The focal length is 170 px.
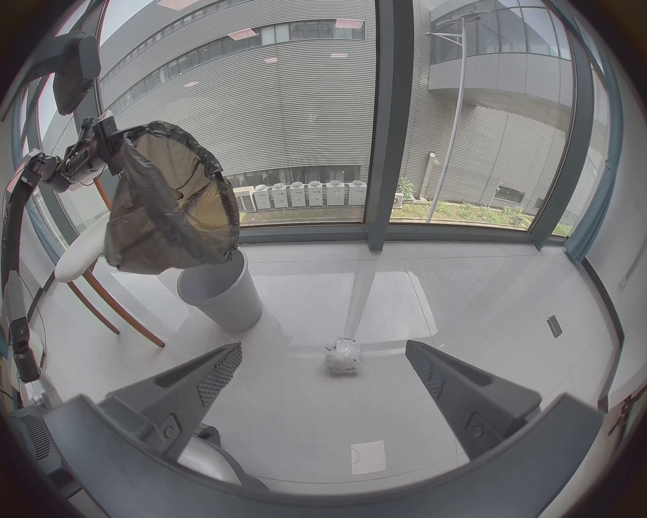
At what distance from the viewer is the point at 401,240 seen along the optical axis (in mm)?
645

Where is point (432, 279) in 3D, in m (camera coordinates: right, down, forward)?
(0.352, 0.063, 0.504)

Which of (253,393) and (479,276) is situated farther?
(479,276)

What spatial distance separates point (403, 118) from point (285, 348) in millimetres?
598

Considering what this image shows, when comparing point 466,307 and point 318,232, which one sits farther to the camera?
point 318,232

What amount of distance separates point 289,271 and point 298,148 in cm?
38.7

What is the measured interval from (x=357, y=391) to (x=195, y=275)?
43.6 centimetres

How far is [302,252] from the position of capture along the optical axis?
0.611 meters

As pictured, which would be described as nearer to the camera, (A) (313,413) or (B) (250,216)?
(A) (313,413)

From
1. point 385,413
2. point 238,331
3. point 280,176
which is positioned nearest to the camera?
point 385,413

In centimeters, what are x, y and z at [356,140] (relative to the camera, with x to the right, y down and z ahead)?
(9.8, -35.0, 45.2)

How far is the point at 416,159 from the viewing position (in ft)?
1.743

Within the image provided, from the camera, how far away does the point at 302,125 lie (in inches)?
17.13

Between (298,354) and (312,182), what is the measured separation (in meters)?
0.513

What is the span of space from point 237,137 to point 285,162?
0.188 metres

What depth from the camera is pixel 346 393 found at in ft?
0.991

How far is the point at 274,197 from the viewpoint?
0.610 meters

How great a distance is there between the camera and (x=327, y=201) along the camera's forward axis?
0.607 m

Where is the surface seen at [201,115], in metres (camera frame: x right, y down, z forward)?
(-0.420, -0.495, 0.420)

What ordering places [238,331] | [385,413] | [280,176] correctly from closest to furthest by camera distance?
[385,413] < [238,331] < [280,176]

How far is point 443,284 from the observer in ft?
1.596

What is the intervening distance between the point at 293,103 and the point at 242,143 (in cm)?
20.8

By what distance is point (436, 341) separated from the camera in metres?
0.364
